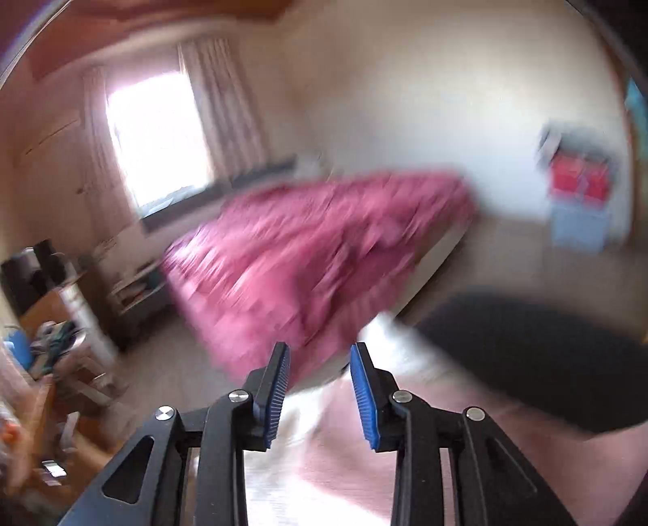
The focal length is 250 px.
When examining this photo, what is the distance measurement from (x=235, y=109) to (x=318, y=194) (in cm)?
178.7

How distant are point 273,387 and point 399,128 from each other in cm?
272.8

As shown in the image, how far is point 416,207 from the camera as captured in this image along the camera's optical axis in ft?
3.105

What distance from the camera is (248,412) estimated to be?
0.072 meters

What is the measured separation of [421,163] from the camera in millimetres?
2194

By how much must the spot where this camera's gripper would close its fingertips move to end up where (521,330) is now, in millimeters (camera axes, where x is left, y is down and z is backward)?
(-284, 38, -129)

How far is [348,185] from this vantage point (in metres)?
1.434

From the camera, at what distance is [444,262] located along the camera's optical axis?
57.62 inches

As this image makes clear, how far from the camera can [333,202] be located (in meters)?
1.075

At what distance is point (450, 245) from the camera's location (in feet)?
4.265

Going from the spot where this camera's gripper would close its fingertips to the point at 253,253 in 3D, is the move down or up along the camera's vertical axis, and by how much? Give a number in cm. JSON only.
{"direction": "up", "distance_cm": 11.5}

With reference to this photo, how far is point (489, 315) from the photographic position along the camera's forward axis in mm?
312

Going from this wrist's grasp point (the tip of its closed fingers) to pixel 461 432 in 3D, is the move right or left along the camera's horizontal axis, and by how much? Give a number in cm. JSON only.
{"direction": "right", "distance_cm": 4.6}

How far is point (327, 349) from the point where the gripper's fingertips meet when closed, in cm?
56.5

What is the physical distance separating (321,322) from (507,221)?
6.841 feet

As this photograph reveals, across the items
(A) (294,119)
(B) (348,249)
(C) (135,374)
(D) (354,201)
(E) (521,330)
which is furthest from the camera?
(A) (294,119)

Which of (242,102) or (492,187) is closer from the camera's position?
(492,187)

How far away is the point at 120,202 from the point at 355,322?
6.851 feet

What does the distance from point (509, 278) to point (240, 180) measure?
2.482 m

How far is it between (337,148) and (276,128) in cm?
80.5

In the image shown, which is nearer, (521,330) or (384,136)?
(521,330)

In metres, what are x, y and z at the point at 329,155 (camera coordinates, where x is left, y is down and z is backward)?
(-0.115, -1.599, -2.951)

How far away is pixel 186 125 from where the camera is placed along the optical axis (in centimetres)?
184.7

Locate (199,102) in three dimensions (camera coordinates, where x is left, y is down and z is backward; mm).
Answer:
(1238, -1811, -1845)

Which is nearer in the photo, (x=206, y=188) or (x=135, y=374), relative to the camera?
(x=135, y=374)

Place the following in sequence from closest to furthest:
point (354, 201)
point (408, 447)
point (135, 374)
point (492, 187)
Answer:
point (408, 447) < point (354, 201) < point (135, 374) < point (492, 187)

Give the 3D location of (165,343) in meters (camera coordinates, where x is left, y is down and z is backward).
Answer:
(1.068, 0.443, -1.430)
